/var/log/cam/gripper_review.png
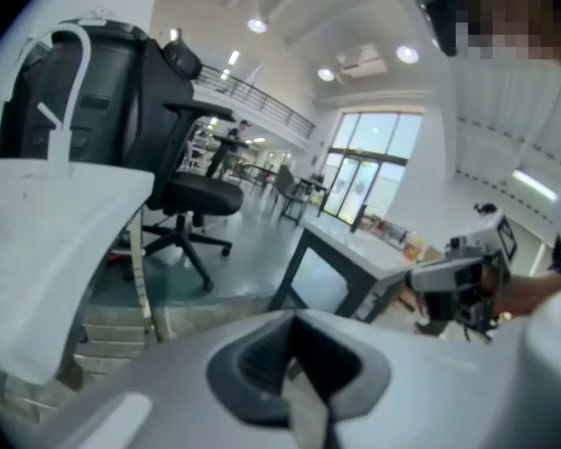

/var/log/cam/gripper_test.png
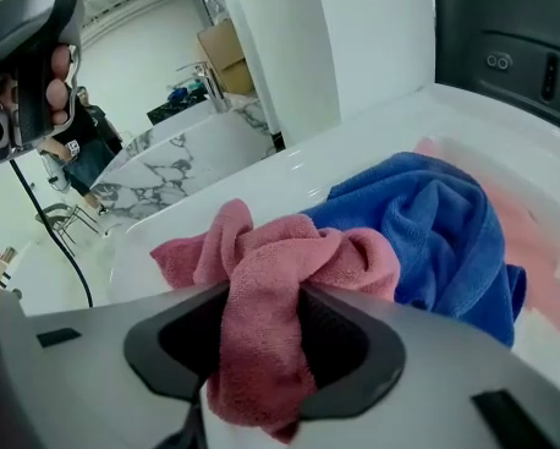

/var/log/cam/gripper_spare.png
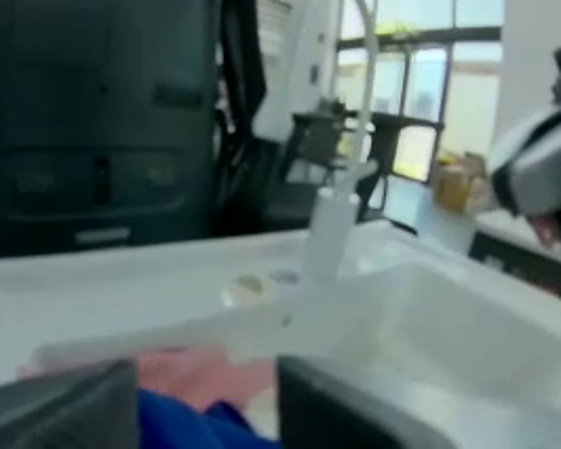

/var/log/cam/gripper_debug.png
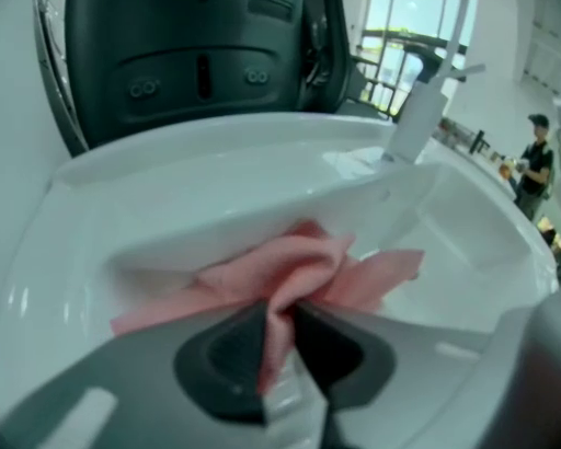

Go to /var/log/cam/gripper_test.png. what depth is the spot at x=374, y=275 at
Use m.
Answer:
0.10
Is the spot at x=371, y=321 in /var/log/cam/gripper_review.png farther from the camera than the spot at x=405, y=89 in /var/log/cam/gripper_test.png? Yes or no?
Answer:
Yes
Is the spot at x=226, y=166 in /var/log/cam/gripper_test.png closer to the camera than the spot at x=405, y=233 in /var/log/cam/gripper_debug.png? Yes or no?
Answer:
No
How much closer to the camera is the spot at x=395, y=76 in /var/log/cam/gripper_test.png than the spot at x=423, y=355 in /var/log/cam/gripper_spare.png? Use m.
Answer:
0.33
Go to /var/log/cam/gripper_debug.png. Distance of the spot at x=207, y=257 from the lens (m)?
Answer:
0.12
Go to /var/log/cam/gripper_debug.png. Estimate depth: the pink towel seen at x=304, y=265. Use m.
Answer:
0.11
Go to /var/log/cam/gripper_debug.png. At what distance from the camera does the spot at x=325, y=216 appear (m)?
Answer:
0.15
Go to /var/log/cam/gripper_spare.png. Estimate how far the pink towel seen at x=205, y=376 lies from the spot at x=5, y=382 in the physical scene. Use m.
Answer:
0.16
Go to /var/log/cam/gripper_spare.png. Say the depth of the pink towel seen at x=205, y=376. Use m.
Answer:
0.26
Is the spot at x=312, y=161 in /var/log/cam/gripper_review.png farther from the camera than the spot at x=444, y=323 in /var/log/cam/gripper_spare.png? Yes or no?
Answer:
Yes
